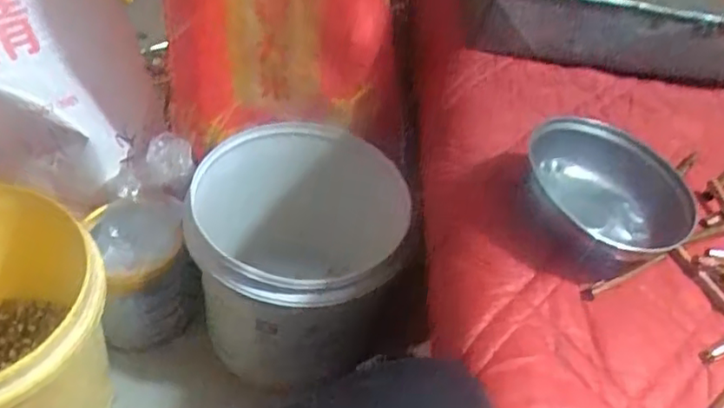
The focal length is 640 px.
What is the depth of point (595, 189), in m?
0.484
